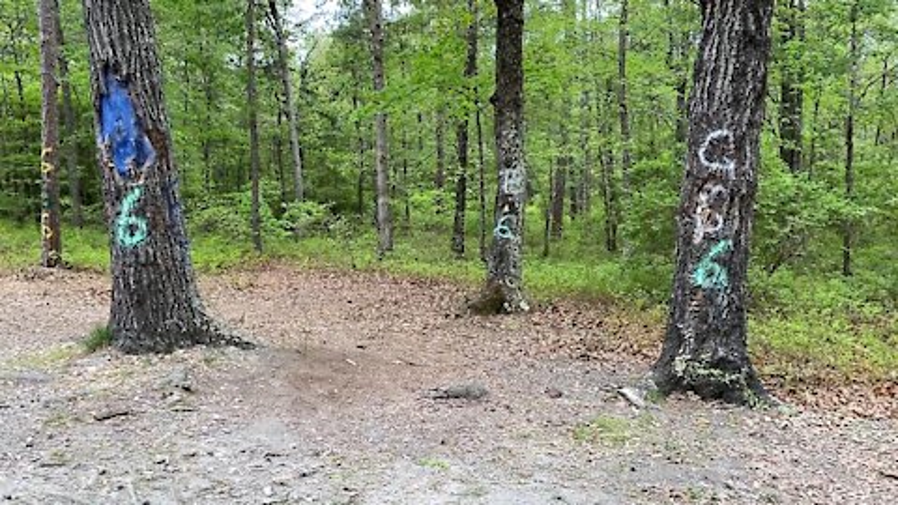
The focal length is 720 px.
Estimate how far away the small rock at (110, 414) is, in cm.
493.4
